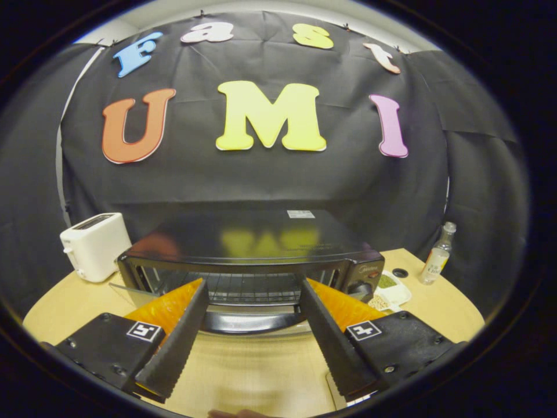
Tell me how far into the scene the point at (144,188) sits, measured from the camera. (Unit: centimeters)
49.4
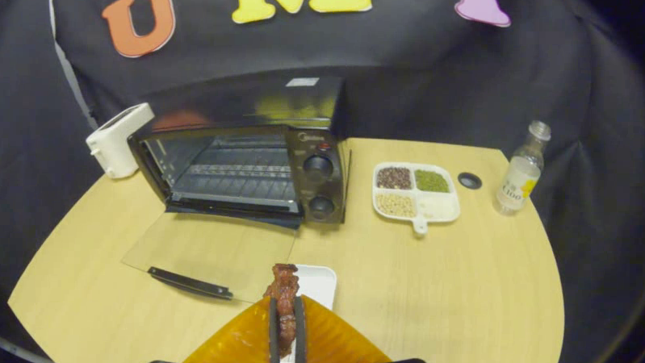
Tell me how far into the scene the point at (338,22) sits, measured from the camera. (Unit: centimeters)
53.4
